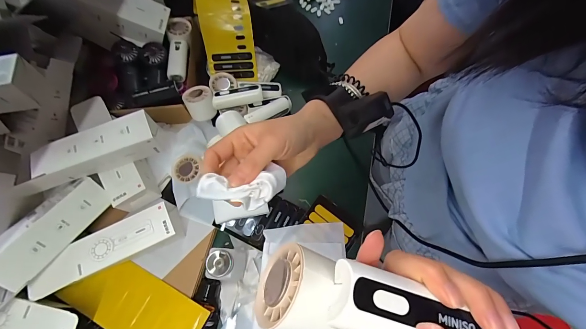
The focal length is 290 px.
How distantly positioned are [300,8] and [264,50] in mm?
212

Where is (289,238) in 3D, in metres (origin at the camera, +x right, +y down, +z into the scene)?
(-0.006, 0.147, 0.561)

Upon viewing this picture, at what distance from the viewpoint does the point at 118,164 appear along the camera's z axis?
0.516 meters

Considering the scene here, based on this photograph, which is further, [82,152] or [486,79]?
[82,152]

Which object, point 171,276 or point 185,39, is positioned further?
point 185,39

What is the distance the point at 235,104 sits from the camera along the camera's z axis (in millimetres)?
588

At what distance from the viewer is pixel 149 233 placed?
488mm

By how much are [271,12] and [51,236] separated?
2.020 feet

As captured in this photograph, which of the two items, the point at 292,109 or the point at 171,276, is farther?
the point at 292,109

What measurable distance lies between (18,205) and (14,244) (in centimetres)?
8.1

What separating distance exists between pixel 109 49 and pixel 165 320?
1.906 ft

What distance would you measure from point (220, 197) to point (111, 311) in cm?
42.2

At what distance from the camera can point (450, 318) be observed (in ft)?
0.514

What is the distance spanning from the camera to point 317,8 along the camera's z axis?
0.772 m

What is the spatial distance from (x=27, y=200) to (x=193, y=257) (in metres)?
0.294

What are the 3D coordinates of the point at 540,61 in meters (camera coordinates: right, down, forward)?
(0.163, -0.067, 0.187)

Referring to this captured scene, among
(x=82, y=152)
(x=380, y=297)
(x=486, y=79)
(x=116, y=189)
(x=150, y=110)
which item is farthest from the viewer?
(x=150, y=110)

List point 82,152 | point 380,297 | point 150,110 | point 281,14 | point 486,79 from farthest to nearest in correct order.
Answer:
point 281,14 → point 150,110 → point 82,152 → point 486,79 → point 380,297

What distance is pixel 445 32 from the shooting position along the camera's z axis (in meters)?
0.335

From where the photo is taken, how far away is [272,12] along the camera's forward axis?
663mm

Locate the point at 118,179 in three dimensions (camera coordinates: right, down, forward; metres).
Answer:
(-0.316, 0.026, 0.516)

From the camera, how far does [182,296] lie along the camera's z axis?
0.510m

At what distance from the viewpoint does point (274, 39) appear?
66.7cm
